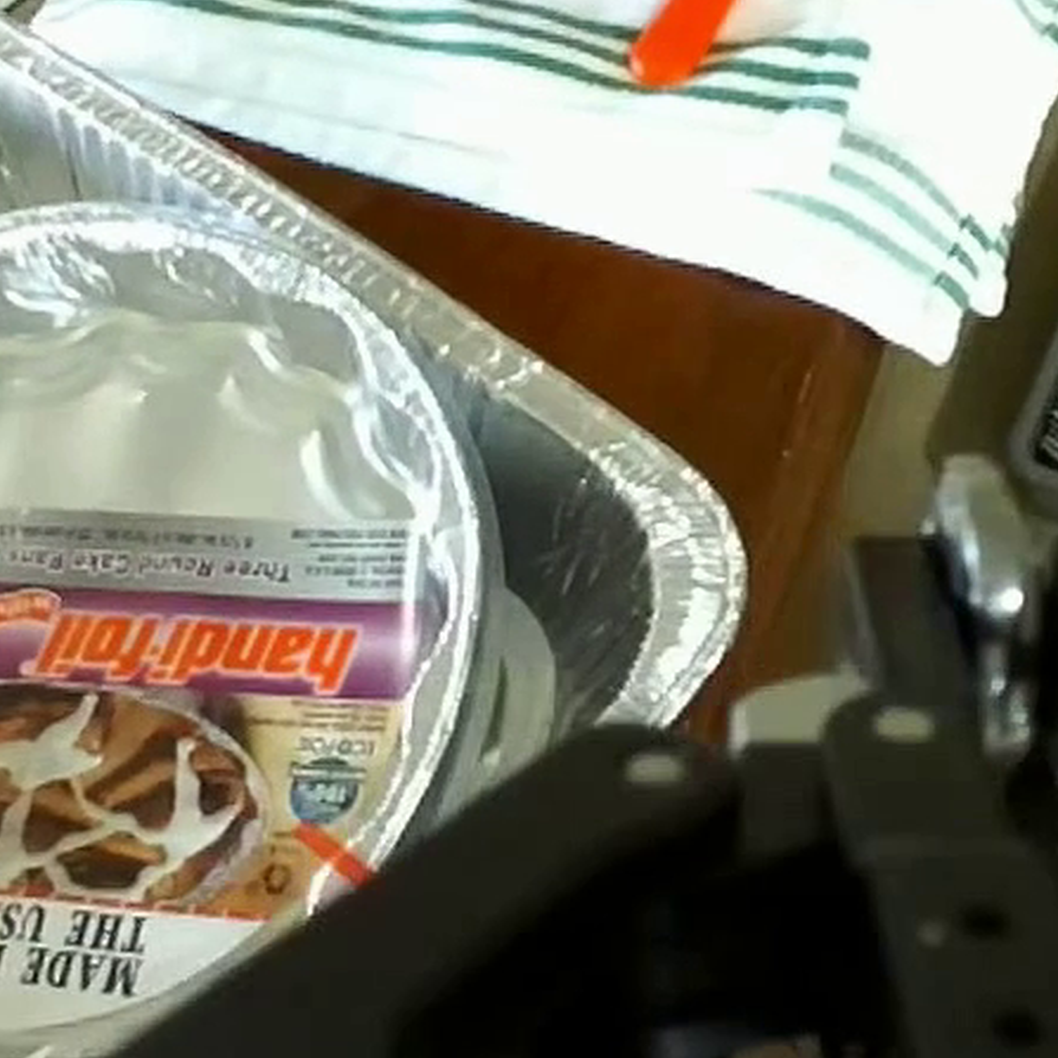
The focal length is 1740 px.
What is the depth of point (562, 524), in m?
0.425
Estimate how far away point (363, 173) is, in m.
0.532
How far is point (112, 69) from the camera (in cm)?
54.9
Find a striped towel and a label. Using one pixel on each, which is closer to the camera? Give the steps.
Striped towel: pixel (394, 41), depth ≈ 54.2 cm
Label: pixel (67, 704), depth ≈ 42.9 cm
Compare the depths: 42.9 < 54.2
Answer: label
